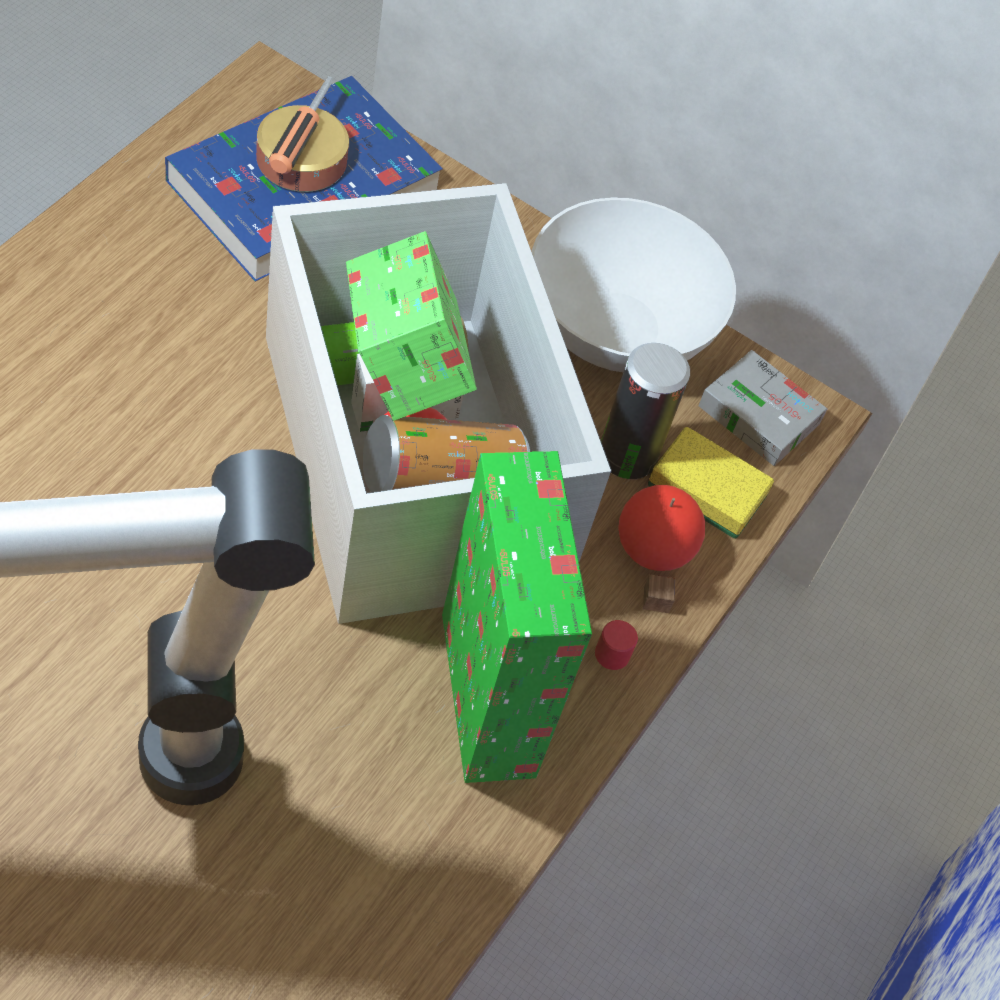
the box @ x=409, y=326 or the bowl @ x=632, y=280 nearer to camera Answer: The box.
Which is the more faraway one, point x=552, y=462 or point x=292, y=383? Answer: Point x=292, y=383.
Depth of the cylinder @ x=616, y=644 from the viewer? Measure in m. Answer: Roughly 1.40 meters.
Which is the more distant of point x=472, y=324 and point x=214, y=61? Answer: Point x=214, y=61.
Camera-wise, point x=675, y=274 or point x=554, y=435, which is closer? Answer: Point x=554, y=435.
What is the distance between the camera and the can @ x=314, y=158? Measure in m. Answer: Roughly 1.60 meters.
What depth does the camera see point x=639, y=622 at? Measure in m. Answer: Roughly 1.45 meters.
